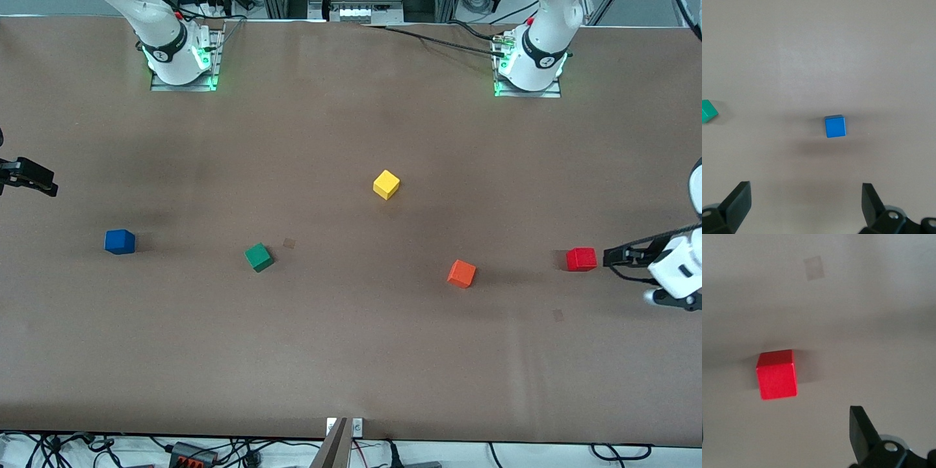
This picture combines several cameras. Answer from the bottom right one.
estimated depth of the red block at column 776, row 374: 0.323m
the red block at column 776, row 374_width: 0.051m
